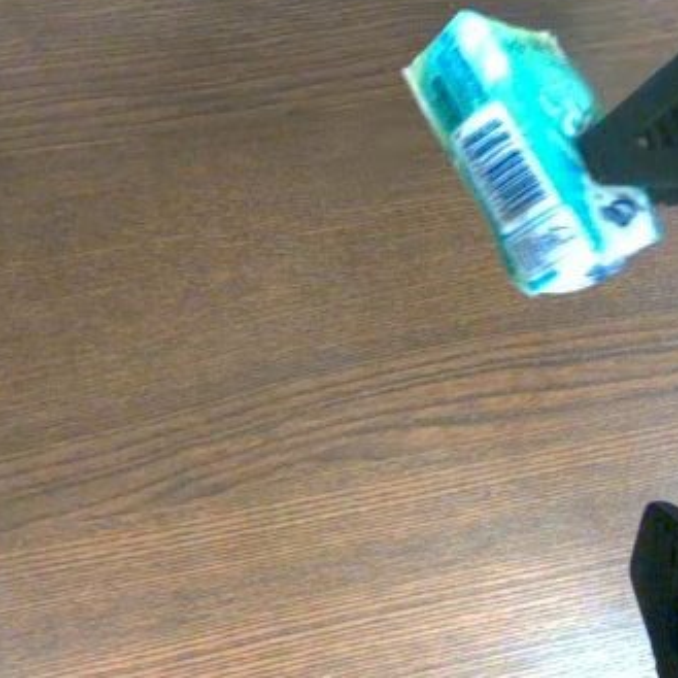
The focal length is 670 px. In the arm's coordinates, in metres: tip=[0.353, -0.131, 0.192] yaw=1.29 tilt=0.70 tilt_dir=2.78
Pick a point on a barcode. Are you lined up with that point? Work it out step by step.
Barcode: at (489, 143)
Where the gripper would land if lowered straight down: (277, 495)
Error right in the picture ≈ 0.057 m
Error up in the picture ≈ 0.104 m
Picture right, in the arm's axes = (cos(yaw), sin(yaw)) = (cos(1.29), sin(1.29)) = (0.277, 0.961)
Picture up, in the arm's axes = (-sin(yaw), cos(yaw)) = (-0.961, 0.277)
Move = error right × picture right + error up × picture up = 0.057 × (0.277, 0.961) + 0.104 × (-0.961, 0.277) = (-0.084, 0.084) m
New position = tip + move = (0.353, -0.131) + (-0.084, 0.084) = (0.269, -0.047) m
Length of the move = √((-0.084)² + 0.084²) = 0.119 m
Lined up (within 0.02 m)? 0.119 ≥ 0.02, so no
